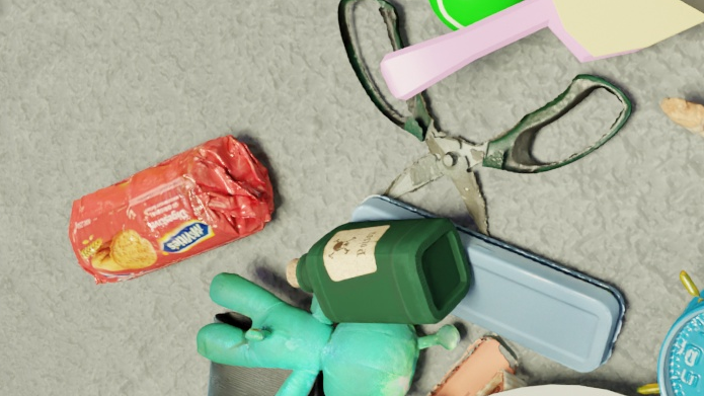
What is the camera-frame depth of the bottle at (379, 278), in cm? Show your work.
Edges: (287, 272), (472, 272)
Real span parallel to the image plane ≈ 12.7 cm
Apparent span = 472 - 287 = 185 px
Focal length ≈ 930 px
Depth = focal length × real span / apparent span = 930 × 12.7 / 185 = 63.8 cm
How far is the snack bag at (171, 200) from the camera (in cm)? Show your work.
Edges: (72, 249), (268, 170)
Real span parallel to the image plane ≈ 16.3 cm
Apparent span = √((268 - 72)² + (249 - 170)²) = 211 px
Depth = focal length × real span / apparent span = 930 × 16.3 / 211 = 71.8 cm
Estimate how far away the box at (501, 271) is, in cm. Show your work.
Edges: (351, 220), (621, 328)
Real span parallel to the image plane ≈ 20.6 cm
Apparent span = √((621 - 351)² + (328 - 220)²) = 291 px
Depth = focal length × real span / apparent span = 930 × 20.6 / 291 = 65.8 cm
